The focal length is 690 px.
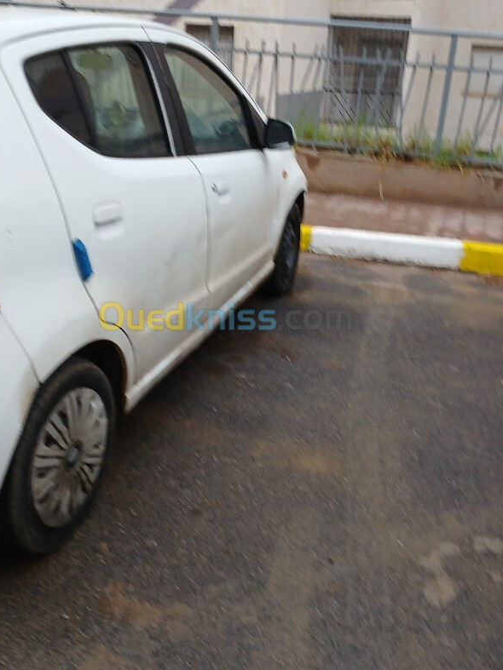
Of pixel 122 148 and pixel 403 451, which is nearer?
pixel 122 148

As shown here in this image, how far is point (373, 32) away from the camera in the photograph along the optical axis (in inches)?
721

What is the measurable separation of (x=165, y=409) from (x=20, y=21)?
182cm

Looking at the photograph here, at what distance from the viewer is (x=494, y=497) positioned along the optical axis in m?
2.82

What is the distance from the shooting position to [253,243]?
378 centimetres

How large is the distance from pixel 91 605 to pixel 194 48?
255 centimetres

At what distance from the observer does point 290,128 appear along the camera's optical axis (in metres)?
3.89

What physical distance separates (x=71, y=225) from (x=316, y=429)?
1.60m

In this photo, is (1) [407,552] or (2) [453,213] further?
(2) [453,213]

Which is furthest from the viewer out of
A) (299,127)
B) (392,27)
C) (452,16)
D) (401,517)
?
(452,16)

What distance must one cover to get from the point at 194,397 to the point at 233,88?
1.67 m

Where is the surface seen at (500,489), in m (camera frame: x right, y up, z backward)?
(1.01, -0.63, -2.87)

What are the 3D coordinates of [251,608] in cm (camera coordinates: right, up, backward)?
(0, -85, -216)

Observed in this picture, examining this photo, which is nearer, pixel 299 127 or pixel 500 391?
pixel 500 391

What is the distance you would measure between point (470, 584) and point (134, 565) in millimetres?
1118

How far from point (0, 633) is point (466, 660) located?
4.43ft

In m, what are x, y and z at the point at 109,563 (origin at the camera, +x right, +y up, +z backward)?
(-0.47, -0.76, -2.30)

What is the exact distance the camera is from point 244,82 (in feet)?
25.1

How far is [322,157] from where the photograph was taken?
7.25 meters

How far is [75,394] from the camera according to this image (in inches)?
86.6

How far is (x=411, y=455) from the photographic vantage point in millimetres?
3069

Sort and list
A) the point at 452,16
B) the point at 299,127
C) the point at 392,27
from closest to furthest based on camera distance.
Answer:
the point at 392,27 < the point at 299,127 < the point at 452,16

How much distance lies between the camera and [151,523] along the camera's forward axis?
8.21 feet
